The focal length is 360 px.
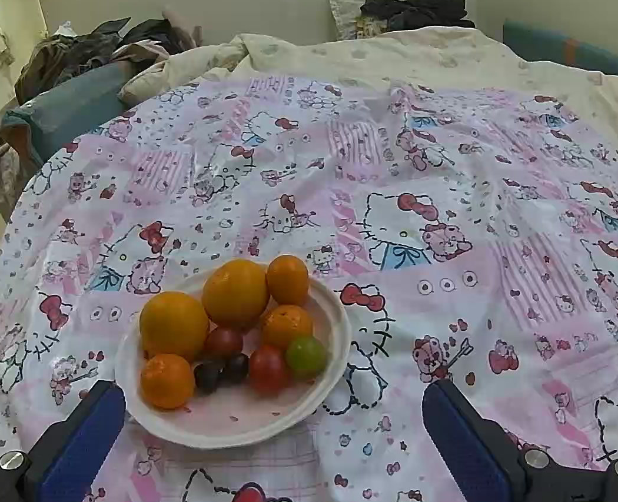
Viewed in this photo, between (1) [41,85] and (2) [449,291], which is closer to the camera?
(2) [449,291]

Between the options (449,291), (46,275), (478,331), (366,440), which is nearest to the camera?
(366,440)

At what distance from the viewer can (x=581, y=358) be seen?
235 mm

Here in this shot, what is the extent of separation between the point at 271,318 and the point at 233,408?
0.08 metres

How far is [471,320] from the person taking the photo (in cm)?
28.5

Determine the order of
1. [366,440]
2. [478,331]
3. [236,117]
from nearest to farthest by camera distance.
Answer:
[366,440], [478,331], [236,117]

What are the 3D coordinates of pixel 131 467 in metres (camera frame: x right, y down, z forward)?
(-0.131, 0.162, 0.214)

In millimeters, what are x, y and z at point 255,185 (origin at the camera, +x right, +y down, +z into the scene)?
(-73, -91, 489)

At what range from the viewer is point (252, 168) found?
0.54 meters

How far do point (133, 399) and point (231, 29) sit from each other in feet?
5.20

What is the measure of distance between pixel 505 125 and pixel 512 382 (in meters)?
0.53

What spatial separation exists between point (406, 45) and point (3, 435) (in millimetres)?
1436

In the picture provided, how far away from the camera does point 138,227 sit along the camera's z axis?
448 millimetres

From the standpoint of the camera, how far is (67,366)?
272mm

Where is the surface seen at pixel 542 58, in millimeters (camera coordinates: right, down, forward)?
(850, -700, 965)

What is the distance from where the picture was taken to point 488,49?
978mm

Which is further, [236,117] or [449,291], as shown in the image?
[236,117]

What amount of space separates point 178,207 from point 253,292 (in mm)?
247

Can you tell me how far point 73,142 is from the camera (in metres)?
0.51

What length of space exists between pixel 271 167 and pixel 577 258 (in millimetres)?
427

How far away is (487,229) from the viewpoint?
350 mm

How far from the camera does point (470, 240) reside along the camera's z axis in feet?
1.15

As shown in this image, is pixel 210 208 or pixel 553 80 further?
pixel 553 80
